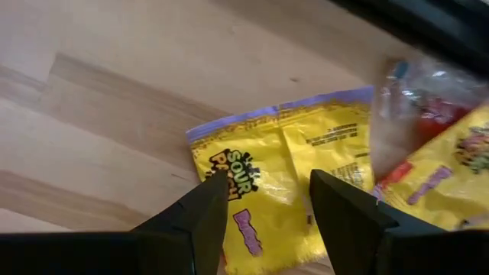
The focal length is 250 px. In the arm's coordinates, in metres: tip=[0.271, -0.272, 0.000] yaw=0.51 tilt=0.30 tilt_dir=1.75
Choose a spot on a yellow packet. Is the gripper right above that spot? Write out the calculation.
Yellow packet: pixel (279, 183)
Where the gripper would land: (273, 179)
Offset right in the picture ≈ 0.003 m
Offset up in the picture ≈ -0.001 m
Picture right, in the arm's axes = (cos(yaw), sin(yaw)) = (cos(0.51), sin(0.51)) = (0.873, 0.488)
Picture up, in the arm's axes = (-sin(yaw), cos(yaw)) = (-0.488, 0.873)
Move = offset right · picture right + offset up · picture up = 0.003 · (0.873, 0.488) + (-0.001) · (-0.488, 0.873) = (0.003, 0.001) m
Goal = tip + move = (0.271, -0.272) + (0.003, 0.001) = (0.274, -0.271) m
Distance to move = √(0.003² + 0.001²) = 0.003 m
Lined up (within 0.02 m)? 0.003 < 0.02, so yes
